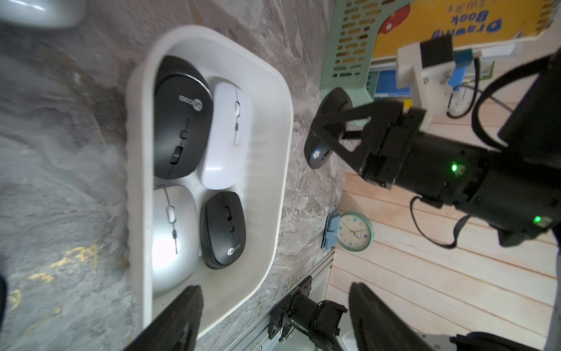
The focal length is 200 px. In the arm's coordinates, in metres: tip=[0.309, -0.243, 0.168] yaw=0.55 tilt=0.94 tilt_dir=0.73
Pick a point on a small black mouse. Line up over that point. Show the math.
Small black mouse: pixel (223, 220)
Where the gripper would land: (152, 211)
Error right in the image ≈ 0.071 m
Error up in the image ≈ -0.039 m
Image right, in the arm's axes = (cos(yaw), sin(yaw)) = (cos(0.55), sin(0.55)) = (0.853, 0.523)
Image up, in the arm's axes = (-sin(yaw), cos(yaw)) = (-0.523, 0.853)
Move = error right × image right + error up × image up = 0.071 × (0.853, 0.523) + (-0.039) × (-0.523, 0.853) = (0.081, 0.004) m
Goal = tip + move = (0.309, -0.243) + (0.081, 0.004) = (0.390, -0.239) m
Length of the move = √(0.081² + 0.004²) = 0.081 m
Lined up already (within 0.02 m)? 0.081 ≥ 0.02, so no
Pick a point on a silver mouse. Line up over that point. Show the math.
Silver mouse: pixel (176, 218)
Where the gripper would land: (152, 211)
Error right in the image ≈ 0.018 m
Error up in the image ≈ -0.013 m
Image right, in the arm's axes = (cos(yaw), sin(yaw)) = (cos(0.55), sin(0.55)) = (0.853, 0.523)
Image up, in the arm's axes = (-sin(yaw), cos(yaw)) = (-0.523, 0.853)
Move = error right × image right + error up × image up = 0.018 × (0.853, 0.523) + (-0.013) × (-0.523, 0.853) = (0.022, -0.002) m
Goal = tip + move = (0.309, -0.243) + (0.022, -0.002) = (0.331, -0.245) m
Length of the move = √(0.022² + (-0.002)²) = 0.022 m
Lined up already (within 0.02 m)? 0.022 ≥ 0.02, so no
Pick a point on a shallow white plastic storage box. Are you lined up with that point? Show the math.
Shallow white plastic storage box: pixel (223, 61)
Where the gripper would land: (152, 211)
Error right in the image ≈ 0.072 m
Error up in the image ≈ 0.116 m
Image right, in the arm's axes = (cos(yaw), sin(yaw)) = (cos(0.55), sin(0.55)) = (0.853, 0.523)
Image up, in the arm's axes = (-sin(yaw), cos(yaw)) = (-0.523, 0.853)
Move = error right × image right + error up × image up = 0.072 × (0.853, 0.523) + 0.116 × (-0.523, 0.853) = (0.001, 0.137) m
Goal = tip + move = (0.309, -0.243) + (0.001, 0.137) = (0.310, -0.106) m
Length of the move = √(0.001² + 0.137²) = 0.137 m
Lined up (within 0.02 m)? 0.137 ≥ 0.02, so no
